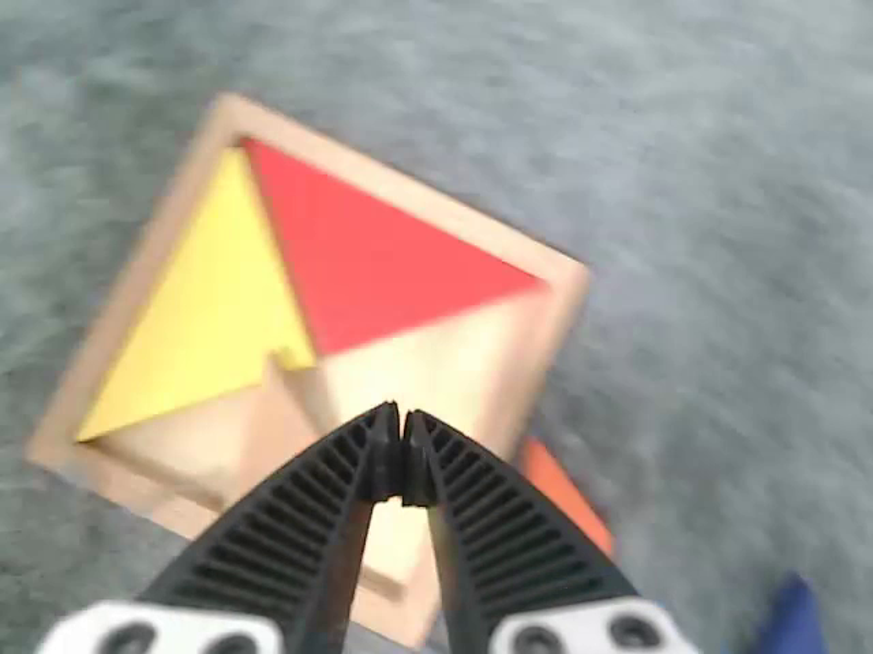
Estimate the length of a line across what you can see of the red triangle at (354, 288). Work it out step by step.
True size ≈ 4.8 cm
Edges: (323, 353), (395, 207)
Apparent size = √((395 − 323)² + (353 − 207)²) = 163 px
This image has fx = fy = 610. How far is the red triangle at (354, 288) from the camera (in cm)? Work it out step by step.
Depth = focal length × true size ÷ apparent size = 610 × 4.8 ÷ 163 = 18.0 cm
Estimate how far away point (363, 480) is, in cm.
10.8
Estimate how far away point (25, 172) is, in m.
0.19
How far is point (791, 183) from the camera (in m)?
0.20
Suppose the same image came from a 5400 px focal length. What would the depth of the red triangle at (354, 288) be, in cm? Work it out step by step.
Depth = focal length × true size ÷ apparent size = 5400 × 4.8 ÷ 163 = 159.0 cm
